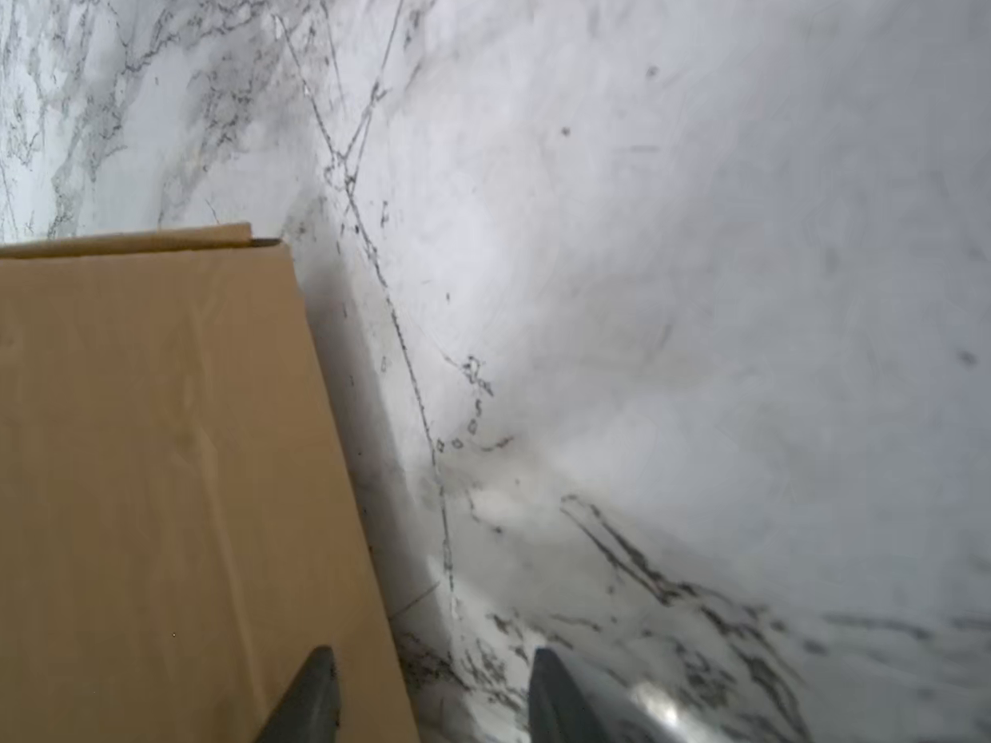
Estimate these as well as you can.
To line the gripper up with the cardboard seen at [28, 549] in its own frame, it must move 0.029 metres up.
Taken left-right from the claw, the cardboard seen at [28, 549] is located 0.064 metres left.
